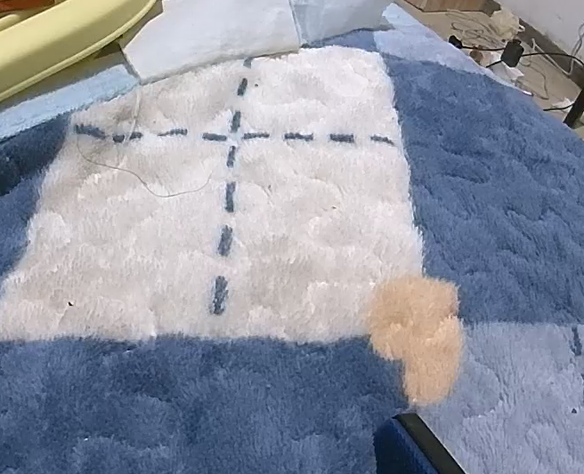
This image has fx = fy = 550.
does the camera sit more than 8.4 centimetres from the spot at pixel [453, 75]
yes
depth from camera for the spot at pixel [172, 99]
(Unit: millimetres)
157 millimetres
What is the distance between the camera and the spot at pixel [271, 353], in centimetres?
11.4 centimetres
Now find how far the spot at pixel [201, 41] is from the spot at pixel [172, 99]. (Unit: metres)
0.029 metres
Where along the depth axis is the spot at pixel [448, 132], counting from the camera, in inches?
7.0 inches
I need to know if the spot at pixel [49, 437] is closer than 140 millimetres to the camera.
yes
